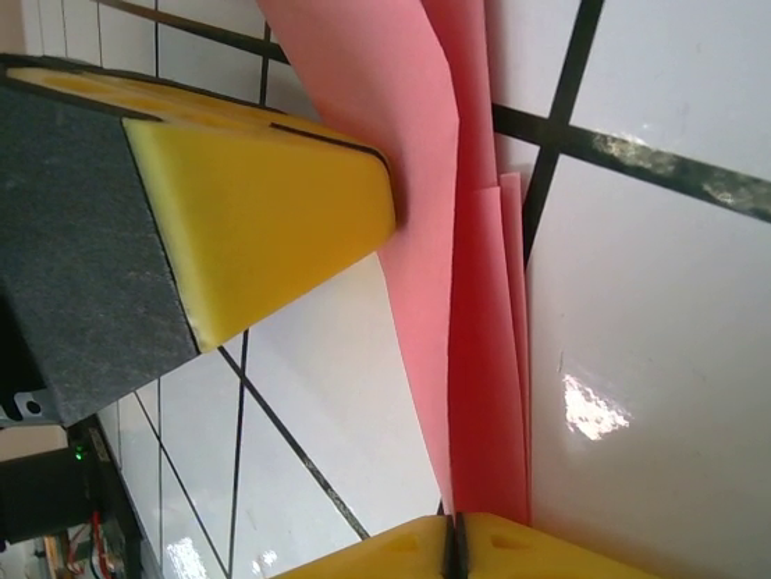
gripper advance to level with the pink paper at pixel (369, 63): 0.05 metres
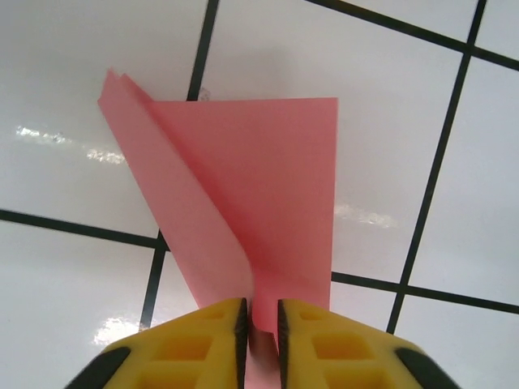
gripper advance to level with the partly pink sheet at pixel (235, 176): 0.04 metres
